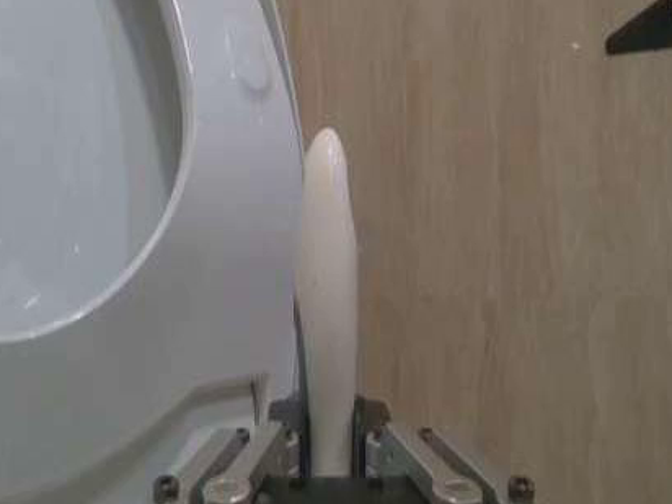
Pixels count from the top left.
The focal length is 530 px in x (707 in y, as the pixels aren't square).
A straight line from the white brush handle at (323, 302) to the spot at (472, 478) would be 6.0 cm long.
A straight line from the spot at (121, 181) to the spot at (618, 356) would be 45.2 cm long.
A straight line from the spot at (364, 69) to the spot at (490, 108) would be 20.0 cm long.
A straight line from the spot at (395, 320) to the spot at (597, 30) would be 33.2 cm long.
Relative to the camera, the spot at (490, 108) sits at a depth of 60.6 cm.
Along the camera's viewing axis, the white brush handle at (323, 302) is 16.7 cm out.
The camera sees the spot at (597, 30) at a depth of 53.2 cm.
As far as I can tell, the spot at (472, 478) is 13.2 cm from the camera.
